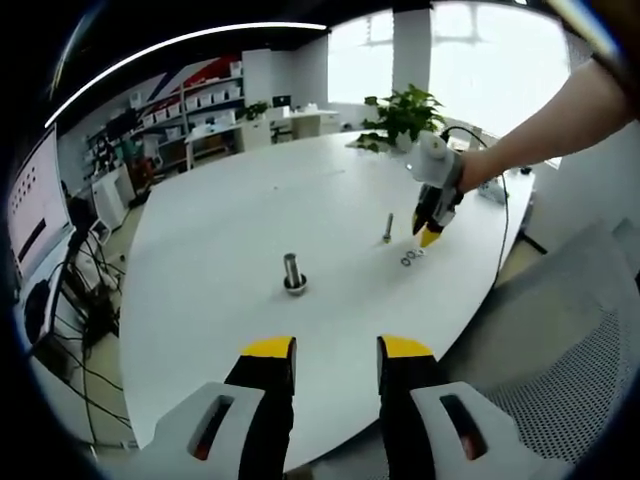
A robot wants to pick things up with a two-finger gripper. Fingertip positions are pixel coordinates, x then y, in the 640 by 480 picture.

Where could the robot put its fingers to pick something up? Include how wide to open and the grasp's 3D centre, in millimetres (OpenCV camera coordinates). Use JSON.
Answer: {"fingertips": [[280, 276], [306, 271]], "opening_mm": 39, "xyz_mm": [-58, 44, 300]}

